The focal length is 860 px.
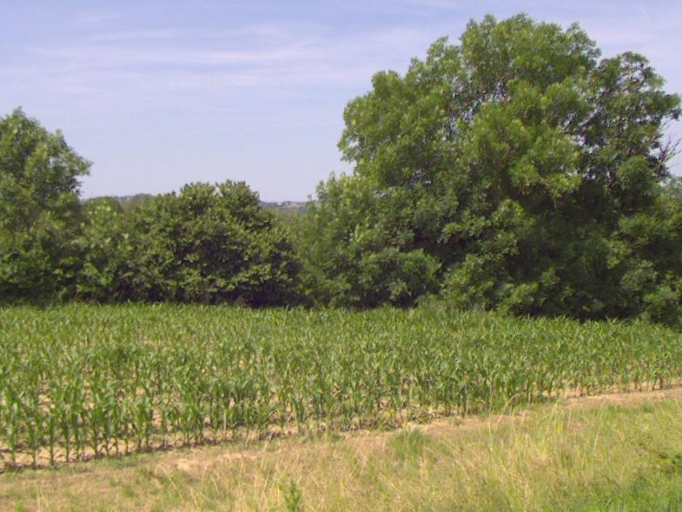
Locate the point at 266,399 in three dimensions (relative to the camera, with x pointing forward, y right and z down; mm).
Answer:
(12975, -1145, 2087)

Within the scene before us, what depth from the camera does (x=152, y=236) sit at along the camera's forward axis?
1120 inches

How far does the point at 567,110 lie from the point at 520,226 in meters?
4.56

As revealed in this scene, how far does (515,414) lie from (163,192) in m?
17.0

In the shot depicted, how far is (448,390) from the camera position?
1503 centimetres

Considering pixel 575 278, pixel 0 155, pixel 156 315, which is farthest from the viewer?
pixel 575 278

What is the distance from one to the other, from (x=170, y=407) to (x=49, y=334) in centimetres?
649

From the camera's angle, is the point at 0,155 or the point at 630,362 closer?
the point at 630,362

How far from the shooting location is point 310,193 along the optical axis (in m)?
33.3

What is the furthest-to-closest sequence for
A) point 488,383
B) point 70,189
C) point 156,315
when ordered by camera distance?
point 70,189 → point 156,315 → point 488,383

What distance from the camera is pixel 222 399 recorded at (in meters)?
11.6

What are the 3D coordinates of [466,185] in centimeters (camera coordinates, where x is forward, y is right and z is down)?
(3171, 444, -244)

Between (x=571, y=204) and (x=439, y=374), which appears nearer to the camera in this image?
(x=439, y=374)

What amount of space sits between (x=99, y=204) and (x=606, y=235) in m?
18.6

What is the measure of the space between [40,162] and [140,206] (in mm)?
4153

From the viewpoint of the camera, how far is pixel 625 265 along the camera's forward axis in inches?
1383

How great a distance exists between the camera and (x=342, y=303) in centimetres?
3127

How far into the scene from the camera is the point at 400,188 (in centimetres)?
3203

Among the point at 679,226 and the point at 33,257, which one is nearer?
the point at 33,257

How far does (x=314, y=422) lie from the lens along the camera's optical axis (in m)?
12.5

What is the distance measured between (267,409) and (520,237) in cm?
2134

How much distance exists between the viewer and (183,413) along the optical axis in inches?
414

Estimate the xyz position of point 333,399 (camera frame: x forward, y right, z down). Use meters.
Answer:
(14.09, -0.14, 2.25)
